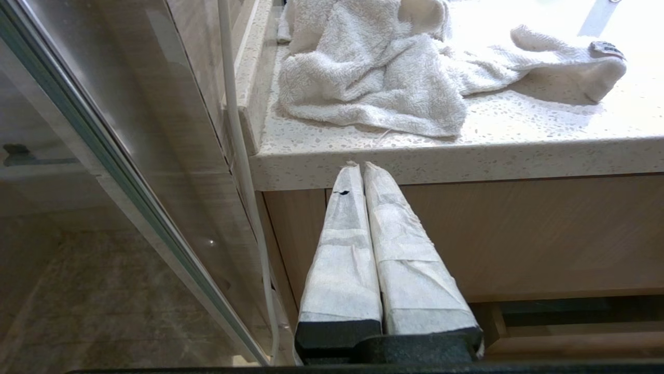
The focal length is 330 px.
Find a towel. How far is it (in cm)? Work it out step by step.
Pixel: (376, 71)
Endpoints: (281, 68), (625, 68)
Size in the image = 625 − 281 = 344 px
True size ≈ 26.0 cm
Distance from the camera = focal length × true size / size in the image = 330 × 26.0 / 344 = 24.9 cm
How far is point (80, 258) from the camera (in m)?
1.08
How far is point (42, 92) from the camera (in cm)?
13.2
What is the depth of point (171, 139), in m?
0.21
